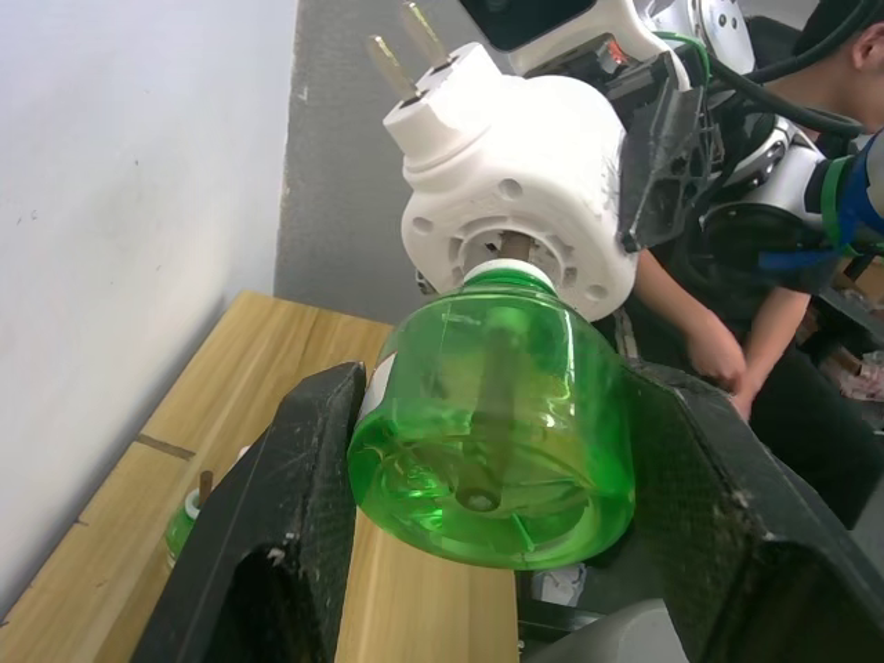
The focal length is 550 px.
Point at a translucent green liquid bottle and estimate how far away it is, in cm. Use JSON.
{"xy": [489, 459], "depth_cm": 7.6}
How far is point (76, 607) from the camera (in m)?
0.305
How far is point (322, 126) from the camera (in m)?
0.674
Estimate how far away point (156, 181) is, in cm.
39.0
